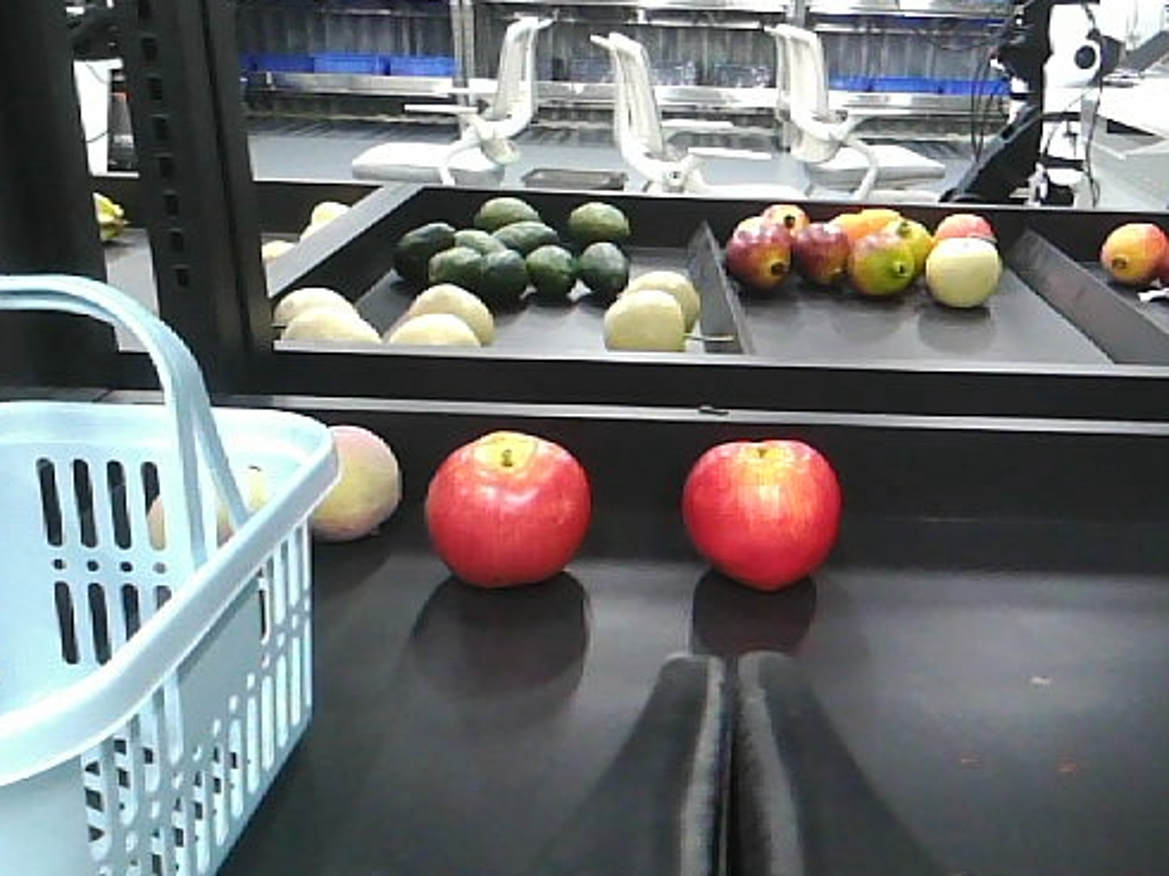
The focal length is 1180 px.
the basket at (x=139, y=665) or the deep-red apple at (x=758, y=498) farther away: deep-red apple
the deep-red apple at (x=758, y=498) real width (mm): 95
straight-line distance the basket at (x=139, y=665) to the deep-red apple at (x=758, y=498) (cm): 38.9
